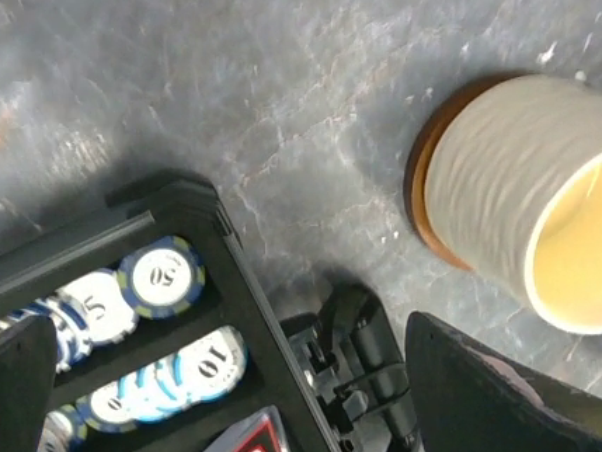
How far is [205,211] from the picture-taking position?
25.1cm

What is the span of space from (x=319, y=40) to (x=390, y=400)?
0.663ft

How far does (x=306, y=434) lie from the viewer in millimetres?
311

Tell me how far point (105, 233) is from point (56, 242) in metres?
0.027

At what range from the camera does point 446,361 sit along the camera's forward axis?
122mm

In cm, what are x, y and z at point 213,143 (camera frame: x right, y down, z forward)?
(-4.3, -4.0, 29.4)

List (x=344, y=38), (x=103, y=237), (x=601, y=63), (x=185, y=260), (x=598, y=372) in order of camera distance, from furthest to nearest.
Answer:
(x=598, y=372) → (x=601, y=63) → (x=344, y=38) → (x=185, y=260) → (x=103, y=237)

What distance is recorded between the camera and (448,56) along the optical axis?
0.311m

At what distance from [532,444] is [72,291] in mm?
218

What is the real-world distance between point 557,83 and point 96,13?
21.2 centimetres

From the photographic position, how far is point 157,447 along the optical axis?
0.948ft

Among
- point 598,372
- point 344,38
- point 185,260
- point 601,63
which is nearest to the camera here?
point 185,260

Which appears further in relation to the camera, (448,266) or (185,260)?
(448,266)

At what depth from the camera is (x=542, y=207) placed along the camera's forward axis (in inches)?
9.60

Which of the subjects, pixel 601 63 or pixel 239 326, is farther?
pixel 601 63

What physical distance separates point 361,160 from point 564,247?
0.113m

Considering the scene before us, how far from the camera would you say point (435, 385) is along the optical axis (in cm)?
12.8

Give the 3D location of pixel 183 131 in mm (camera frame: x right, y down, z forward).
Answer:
(-57, -45, 287)

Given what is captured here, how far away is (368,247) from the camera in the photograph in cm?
34.0

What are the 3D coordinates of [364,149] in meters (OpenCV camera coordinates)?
(0.031, -0.039, 0.317)

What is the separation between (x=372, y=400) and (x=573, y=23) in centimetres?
22.6

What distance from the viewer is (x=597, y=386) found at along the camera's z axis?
17.04 inches

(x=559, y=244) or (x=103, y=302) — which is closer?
(x=103, y=302)
